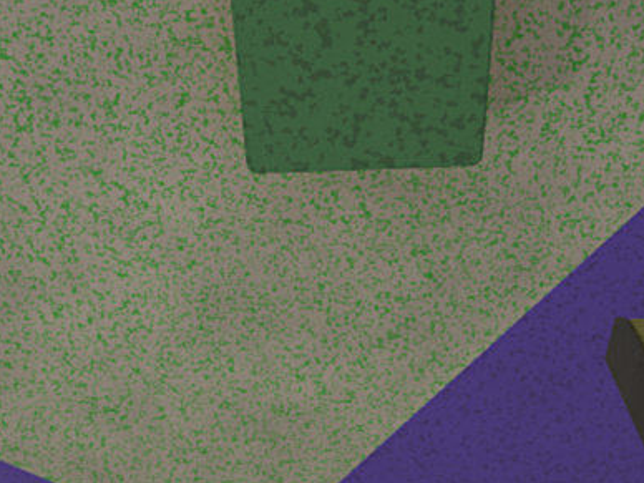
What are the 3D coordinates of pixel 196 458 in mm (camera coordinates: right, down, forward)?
(-51, 88, 364)

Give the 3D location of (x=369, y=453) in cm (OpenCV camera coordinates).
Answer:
(1.9, 8.5, 36.2)

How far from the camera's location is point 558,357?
0.33 metres

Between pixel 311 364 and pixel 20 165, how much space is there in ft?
0.42

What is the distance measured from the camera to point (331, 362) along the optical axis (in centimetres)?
33.2

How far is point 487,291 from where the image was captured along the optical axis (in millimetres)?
313

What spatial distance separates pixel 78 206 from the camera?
11.39 inches

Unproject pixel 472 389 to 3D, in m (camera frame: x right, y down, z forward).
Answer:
(0.056, 0.055, 0.341)

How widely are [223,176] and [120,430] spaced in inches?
5.06

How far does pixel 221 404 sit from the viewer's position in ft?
1.13

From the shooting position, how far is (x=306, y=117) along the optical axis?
0.796 ft

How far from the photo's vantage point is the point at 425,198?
0.29 metres

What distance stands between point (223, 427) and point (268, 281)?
7.7 centimetres

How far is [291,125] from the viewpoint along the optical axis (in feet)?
0.80

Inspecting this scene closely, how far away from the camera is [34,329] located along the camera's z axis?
321 mm
